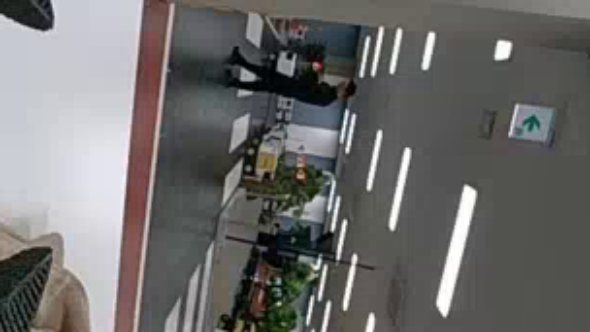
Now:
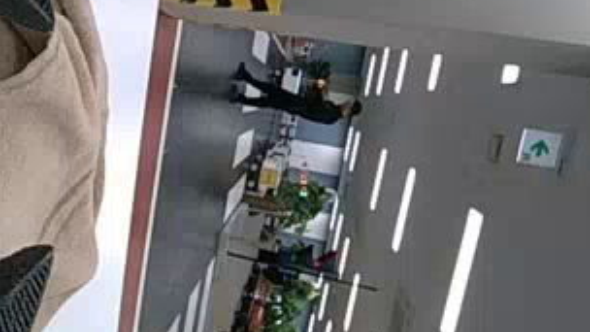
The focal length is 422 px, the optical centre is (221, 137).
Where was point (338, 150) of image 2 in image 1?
[334, 133]
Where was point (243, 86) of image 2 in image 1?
[238, 70]
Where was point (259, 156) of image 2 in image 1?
[255, 140]
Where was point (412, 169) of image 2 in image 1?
[407, 149]
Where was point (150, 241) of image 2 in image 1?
[149, 226]
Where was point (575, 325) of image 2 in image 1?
[565, 293]
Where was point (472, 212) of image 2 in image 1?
[466, 189]
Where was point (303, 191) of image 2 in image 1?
[300, 174]
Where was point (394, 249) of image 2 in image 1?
[391, 228]
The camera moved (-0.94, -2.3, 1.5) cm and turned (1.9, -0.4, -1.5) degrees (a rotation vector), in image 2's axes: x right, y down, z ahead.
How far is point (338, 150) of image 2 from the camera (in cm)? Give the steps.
Match in image 1: (334, 133)
Lens distortion: small
Without the rotation = (334, 133) rotated by (-1.9, 0.4, 1.5) degrees = (337, 150)
Shift in x = 337 − 338 = -1 px, too small to triangulate
Depth ≈ 1173.4 cm
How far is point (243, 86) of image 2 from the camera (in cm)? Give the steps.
Match in image 1: (238, 70)
Lens distortion: small
Without the rotation = (238, 70) rotated by (-1.9, 0.4, 1.5) degrees = (242, 85)
Shift in x = 242 − 243 = -1 px, too small to triangulate
Depth ≈ 629.9 cm
